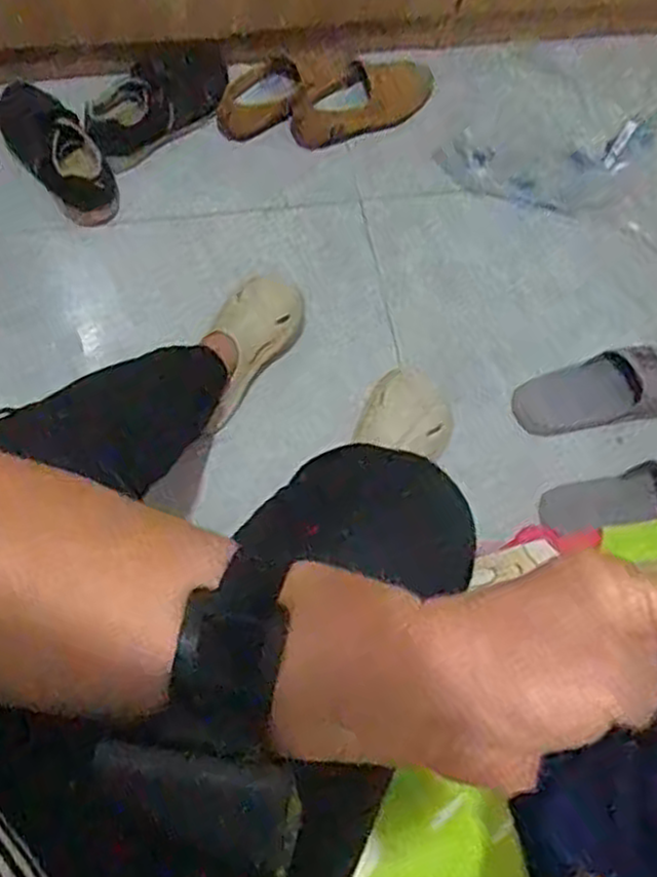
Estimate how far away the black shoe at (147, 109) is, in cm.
120.7
